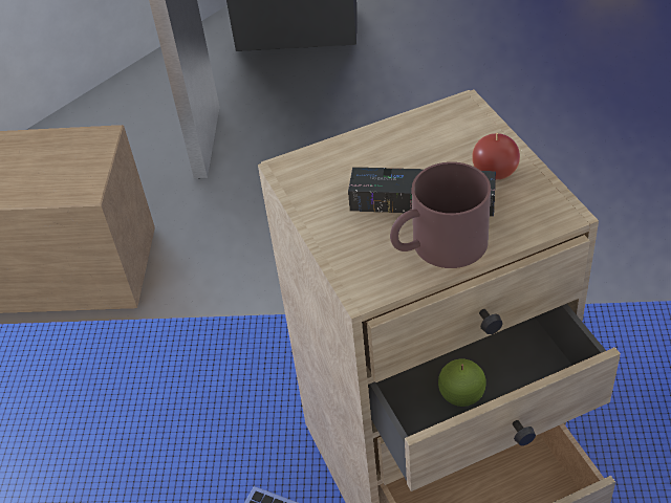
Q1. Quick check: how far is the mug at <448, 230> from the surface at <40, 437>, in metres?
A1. 1.03

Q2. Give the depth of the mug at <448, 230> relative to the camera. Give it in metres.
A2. 1.10

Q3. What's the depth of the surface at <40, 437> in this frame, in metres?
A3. 1.79

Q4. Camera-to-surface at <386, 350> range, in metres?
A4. 1.16

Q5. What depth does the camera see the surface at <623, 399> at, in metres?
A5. 1.74

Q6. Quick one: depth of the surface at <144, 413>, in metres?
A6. 1.81

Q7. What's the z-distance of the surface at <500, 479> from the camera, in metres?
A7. 1.50

